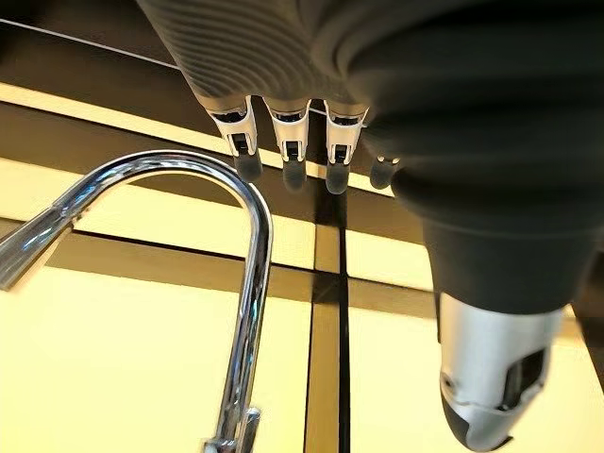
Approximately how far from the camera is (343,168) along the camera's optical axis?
188 millimetres

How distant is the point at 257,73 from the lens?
8.1cm

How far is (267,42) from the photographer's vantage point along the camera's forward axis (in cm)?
6.9

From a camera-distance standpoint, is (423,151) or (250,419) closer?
(423,151)

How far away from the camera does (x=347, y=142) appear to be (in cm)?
16.6

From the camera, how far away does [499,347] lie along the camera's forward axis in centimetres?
7.6

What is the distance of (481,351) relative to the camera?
7.8 cm

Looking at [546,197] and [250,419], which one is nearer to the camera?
[546,197]

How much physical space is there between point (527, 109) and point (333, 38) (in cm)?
3.5

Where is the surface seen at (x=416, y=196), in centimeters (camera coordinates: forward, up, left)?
(6.7, 1.1, -2.4)

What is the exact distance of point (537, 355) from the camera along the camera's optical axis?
0.08 metres

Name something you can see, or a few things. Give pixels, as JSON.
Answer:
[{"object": "curved chrome tap", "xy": [247, 284]}]

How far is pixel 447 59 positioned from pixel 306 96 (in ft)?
0.17

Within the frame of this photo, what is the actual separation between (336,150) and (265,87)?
9.2cm

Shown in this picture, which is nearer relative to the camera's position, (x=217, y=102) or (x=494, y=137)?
(x=494, y=137)

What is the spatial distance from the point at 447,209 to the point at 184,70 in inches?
3.27

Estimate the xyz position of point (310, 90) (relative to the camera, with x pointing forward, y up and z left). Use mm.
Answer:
(85, 44, 0)

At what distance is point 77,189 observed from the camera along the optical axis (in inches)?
6.72
